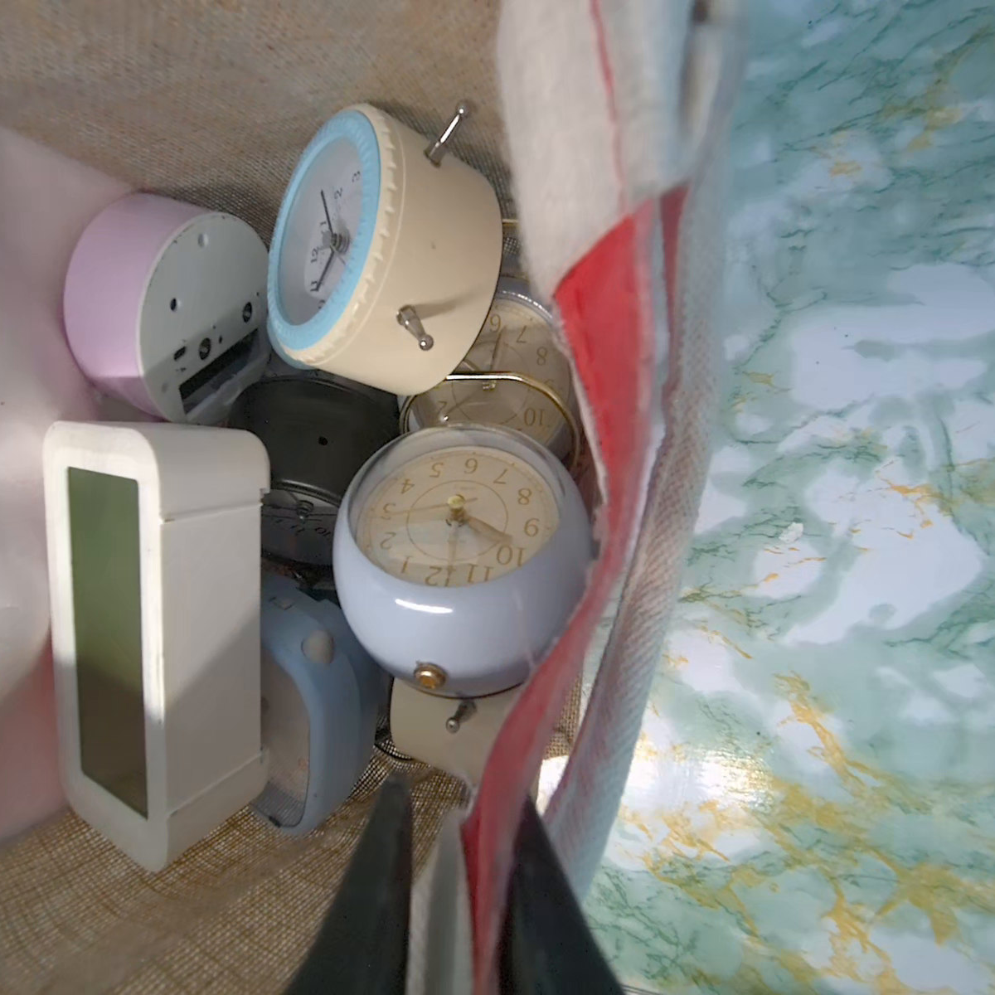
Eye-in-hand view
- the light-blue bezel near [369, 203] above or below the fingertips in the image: above
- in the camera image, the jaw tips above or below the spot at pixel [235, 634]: below
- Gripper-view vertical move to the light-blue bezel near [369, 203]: up
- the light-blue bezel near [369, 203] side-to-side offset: left: 18 millimetres
